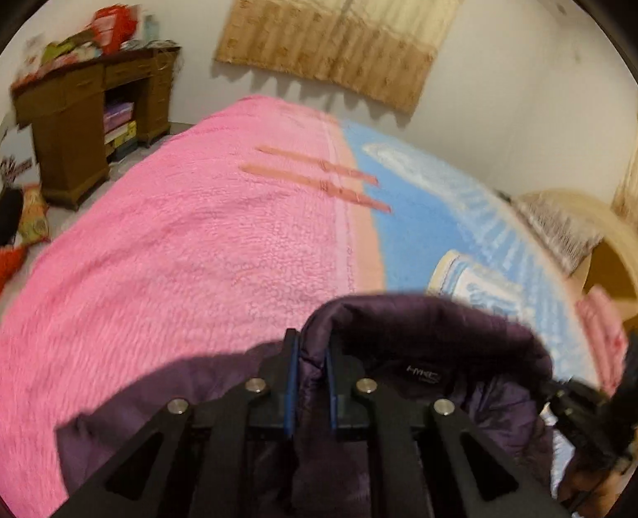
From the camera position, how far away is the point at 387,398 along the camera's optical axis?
2.69 inches

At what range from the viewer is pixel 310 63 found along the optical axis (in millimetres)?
1292

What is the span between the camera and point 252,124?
1.629 ft

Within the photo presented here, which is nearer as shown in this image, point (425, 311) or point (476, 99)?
point (425, 311)

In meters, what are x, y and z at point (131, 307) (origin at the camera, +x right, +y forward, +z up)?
(-0.143, 0.152, -0.035)

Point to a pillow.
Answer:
(557, 231)

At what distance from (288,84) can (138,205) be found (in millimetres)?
1671

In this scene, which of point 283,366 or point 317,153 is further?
point 317,153

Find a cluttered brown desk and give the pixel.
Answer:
(69,115)

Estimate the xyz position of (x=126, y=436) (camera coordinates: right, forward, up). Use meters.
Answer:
(-0.106, 0.083, -0.097)

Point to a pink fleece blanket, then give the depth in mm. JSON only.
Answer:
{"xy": [172, 260], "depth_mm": 196}

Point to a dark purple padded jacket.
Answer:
(421, 322)

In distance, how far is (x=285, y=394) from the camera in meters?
0.072

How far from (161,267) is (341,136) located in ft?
1.929

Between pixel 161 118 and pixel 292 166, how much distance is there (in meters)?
1.703

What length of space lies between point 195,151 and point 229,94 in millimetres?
1571

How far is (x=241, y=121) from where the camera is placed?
0.493 m

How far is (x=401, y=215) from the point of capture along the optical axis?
1.312ft

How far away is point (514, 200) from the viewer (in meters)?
1.087

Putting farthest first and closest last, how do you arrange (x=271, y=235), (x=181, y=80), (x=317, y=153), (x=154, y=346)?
(x=181, y=80) > (x=317, y=153) > (x=271, y=235) > (x=154, y=346)

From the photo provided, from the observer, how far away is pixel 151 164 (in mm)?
283
